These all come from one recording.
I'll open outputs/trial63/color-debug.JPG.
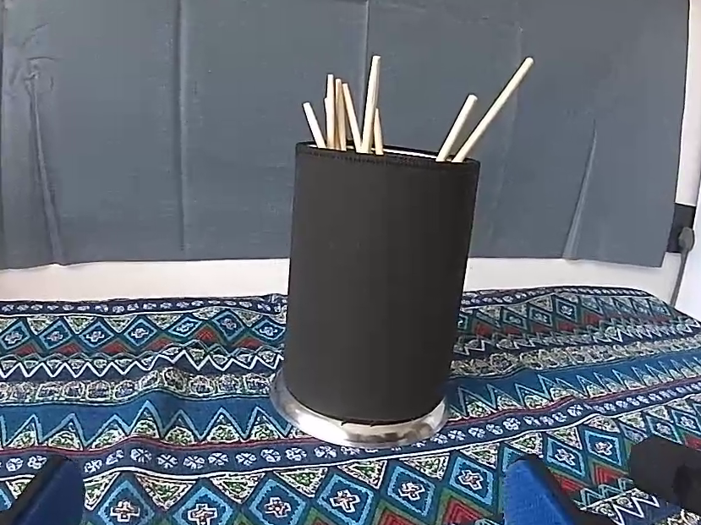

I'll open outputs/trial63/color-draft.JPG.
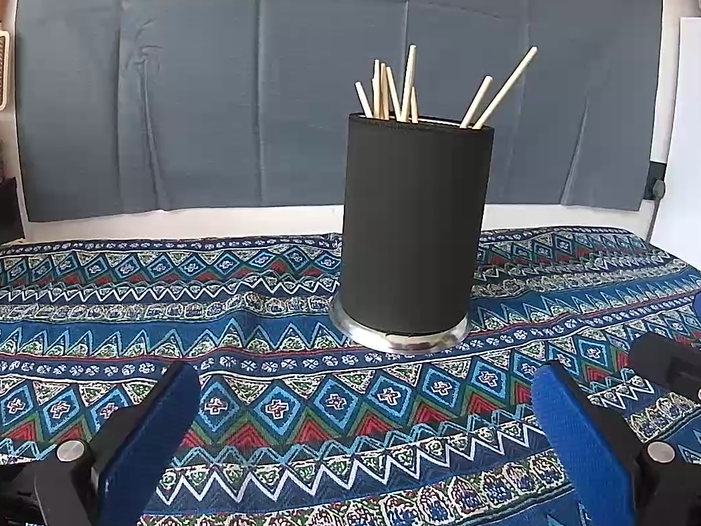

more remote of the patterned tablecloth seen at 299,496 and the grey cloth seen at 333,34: The grey cloth
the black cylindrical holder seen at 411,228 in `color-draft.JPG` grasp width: 9.9 centimetres
